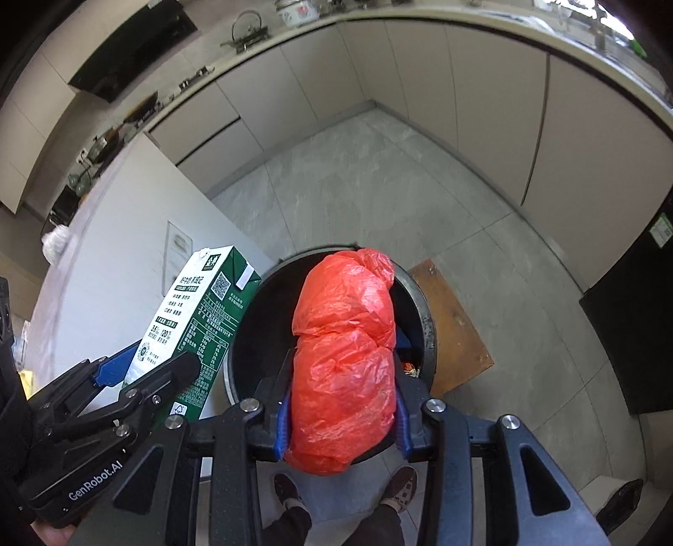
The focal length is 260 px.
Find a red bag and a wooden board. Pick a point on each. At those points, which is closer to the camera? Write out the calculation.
Red bag: pixel (344, 319), depth ≈ 9.4 cm
Wooden board: pixel (463, 357), depth ≈ 43.1 cm
Depths: 9.4 < 43.1
Closer to the camera: red bag
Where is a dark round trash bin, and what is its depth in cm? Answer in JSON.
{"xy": [263, 340], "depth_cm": 33.4}
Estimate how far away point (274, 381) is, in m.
0.090
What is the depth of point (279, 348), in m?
0.369
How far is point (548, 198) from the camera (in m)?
0.663
